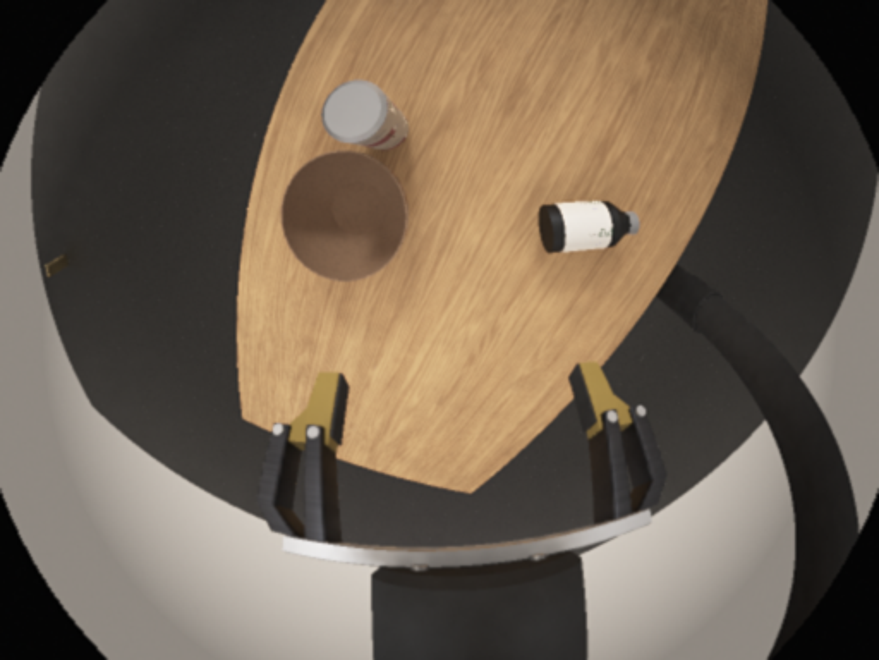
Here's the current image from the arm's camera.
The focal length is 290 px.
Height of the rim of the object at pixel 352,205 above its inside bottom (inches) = 3
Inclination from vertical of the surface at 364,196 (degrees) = 90
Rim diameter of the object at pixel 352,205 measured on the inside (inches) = 5
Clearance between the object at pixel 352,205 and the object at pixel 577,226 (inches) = 6
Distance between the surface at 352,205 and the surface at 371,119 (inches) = 6
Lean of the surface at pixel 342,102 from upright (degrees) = 89
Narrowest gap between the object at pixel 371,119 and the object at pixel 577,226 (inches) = 7
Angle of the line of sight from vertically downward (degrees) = 32
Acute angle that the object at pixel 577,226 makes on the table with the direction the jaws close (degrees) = 10
